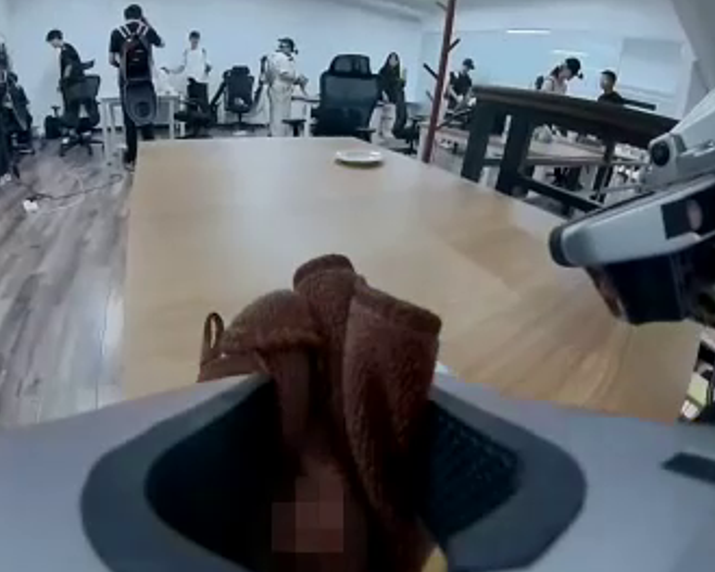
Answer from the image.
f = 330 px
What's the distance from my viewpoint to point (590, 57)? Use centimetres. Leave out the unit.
330.1

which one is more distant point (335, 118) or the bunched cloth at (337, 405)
point (335, 118)

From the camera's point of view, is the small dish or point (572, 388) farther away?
small dish

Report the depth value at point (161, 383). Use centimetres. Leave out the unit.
21.7

